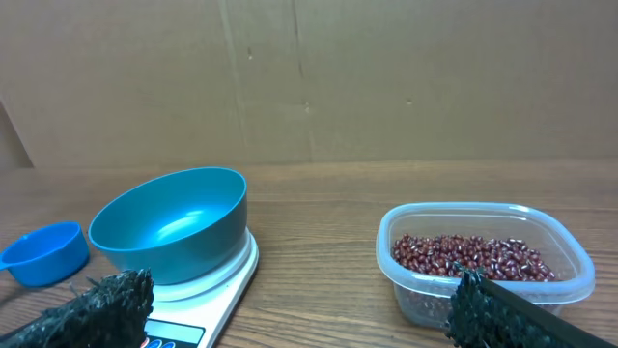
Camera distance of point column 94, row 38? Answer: 0.657 meters
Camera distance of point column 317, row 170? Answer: 0.620 meters
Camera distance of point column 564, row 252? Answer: 0.259 meters
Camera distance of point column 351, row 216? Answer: 0.461 meters
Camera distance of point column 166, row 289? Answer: 0.309 meters
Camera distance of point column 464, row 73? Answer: 0.519 meters
